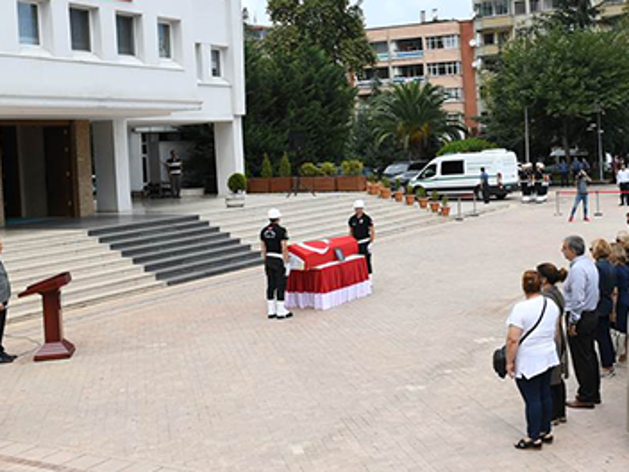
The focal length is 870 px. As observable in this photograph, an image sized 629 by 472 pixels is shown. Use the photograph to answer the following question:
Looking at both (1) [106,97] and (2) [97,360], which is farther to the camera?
(1) [106,97]

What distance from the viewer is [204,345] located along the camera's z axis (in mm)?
12276

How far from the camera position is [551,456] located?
23.3 ft

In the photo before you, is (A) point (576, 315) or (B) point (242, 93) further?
(B) point (242, 93)

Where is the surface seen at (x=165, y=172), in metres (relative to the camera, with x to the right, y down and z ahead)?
(-6.29, -2.71, 38.02)

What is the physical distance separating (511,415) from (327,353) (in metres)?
3.57

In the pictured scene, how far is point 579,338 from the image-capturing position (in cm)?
817

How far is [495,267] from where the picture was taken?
18028 mm

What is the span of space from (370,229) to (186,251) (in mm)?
5318

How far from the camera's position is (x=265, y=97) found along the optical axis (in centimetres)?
3589

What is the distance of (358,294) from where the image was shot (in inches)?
612

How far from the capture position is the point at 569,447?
7.29 m

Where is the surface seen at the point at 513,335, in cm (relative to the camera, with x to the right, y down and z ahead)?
(164, 82, 710)

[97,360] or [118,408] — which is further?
[97,360]

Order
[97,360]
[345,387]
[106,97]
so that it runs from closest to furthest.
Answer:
[345,387], [97,360], [106,97]

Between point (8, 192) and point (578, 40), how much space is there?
31.1 meters

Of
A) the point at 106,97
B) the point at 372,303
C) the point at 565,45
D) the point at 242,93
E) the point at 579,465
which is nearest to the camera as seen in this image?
the point at 579,465

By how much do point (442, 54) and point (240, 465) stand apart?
6861cm

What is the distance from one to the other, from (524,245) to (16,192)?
13.4 metres

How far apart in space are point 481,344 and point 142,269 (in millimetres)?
9082

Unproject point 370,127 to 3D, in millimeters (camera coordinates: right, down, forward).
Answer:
(3334, -6396, 51483)

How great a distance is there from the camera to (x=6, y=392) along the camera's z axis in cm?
1037

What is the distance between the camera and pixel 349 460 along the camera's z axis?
739 centimetres
